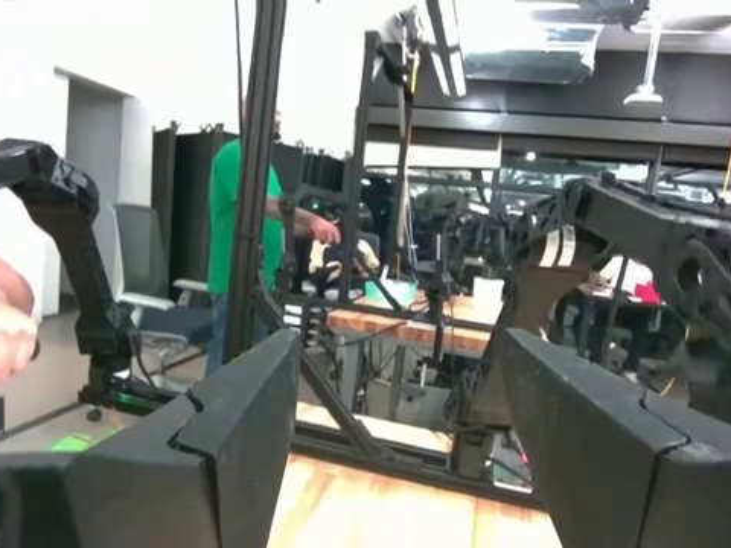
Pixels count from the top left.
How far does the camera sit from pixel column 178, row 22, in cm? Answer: I'd estimate 449.1 centimeters.
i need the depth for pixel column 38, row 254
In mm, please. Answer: Maybe 3927 millimeters.
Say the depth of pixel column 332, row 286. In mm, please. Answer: That's 2068 millimeters.
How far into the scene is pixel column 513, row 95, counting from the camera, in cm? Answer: That's 483.3 centimeters.
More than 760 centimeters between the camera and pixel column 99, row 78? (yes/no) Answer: No
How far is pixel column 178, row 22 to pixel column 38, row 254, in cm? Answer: Straight line: 241.0 centimeters.
